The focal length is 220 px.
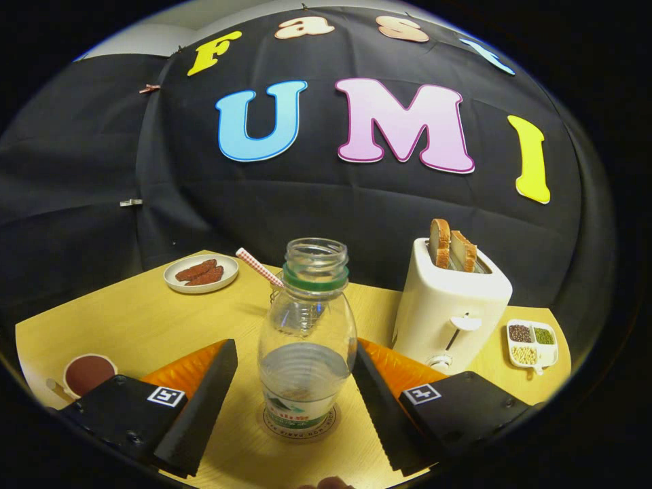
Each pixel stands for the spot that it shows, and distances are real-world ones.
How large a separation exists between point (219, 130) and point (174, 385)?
80.4 centimetres

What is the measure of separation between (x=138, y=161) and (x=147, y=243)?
0.47 m

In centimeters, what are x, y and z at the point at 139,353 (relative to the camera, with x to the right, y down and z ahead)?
(-27.1, 18.8, 20.3)

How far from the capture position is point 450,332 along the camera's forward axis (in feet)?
0.65

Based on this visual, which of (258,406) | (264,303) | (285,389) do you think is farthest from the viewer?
(264,303)

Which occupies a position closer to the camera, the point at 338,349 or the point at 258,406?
the point at 338,349

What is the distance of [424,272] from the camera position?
0.747 feet

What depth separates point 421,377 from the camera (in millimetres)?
86

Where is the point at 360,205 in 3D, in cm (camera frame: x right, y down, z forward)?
(8.8, -11.0, 53.9)

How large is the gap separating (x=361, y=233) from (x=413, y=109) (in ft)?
1.33

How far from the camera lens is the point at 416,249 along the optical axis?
12.16 inches

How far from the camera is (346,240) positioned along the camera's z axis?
57.6 centimetres

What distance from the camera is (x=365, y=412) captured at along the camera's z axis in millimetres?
178

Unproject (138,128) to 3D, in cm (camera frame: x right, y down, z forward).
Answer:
(-88.5, -69.4, 64.3)

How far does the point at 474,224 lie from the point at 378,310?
13.40 inches

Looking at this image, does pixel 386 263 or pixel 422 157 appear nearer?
pixel 422 157

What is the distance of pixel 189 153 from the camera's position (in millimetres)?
665

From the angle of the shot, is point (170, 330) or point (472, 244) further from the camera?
point (170, 330)

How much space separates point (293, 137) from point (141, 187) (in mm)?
788

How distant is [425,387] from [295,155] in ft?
1.99

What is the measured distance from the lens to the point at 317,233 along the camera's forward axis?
596mm

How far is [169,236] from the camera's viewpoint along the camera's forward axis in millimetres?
819

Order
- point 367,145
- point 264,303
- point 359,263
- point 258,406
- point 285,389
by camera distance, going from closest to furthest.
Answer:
point 285,389 < point 258,406 < point 264,303 < point 367,145 < point 359,263
